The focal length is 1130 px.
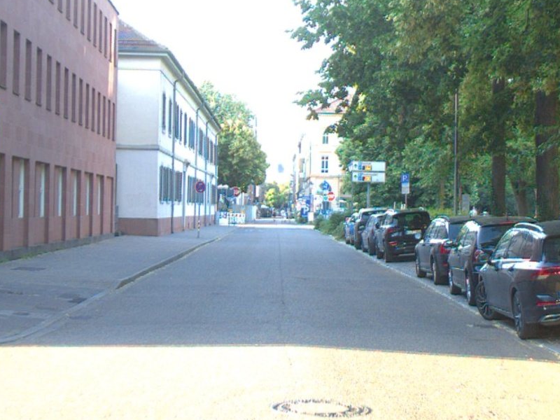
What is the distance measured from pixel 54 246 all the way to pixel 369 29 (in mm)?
11348

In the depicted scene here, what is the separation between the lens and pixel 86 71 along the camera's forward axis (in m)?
40.4

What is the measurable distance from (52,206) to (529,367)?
2428cm

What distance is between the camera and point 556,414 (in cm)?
894

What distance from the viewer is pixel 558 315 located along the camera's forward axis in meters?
14.3

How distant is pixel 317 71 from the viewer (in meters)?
35.7

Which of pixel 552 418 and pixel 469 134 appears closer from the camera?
pixel 552 418

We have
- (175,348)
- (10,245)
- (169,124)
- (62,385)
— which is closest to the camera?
(62,385)

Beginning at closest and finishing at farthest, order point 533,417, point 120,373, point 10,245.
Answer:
point 533,417 → point 120,373 → point 10,245

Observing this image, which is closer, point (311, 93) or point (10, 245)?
point (10, 245)

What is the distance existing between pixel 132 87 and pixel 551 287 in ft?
135

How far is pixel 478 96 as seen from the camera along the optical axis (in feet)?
137

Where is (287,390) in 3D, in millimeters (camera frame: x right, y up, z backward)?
(65, -1447, -9541)

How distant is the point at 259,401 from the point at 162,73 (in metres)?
46.6

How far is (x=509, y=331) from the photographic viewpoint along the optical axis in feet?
52.1

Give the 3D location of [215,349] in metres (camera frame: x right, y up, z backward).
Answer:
(-0.70, -1.44, -12.30)

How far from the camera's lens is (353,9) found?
1216 inches

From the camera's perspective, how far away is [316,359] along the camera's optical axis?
11356mm

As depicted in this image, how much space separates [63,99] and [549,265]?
2383 cm

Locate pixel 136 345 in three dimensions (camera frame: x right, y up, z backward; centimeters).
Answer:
(-160, -144, -1265)

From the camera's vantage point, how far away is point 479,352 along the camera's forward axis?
508 inches

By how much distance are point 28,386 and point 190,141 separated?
61.5 meters

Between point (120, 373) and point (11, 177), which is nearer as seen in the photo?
point (120, 373)
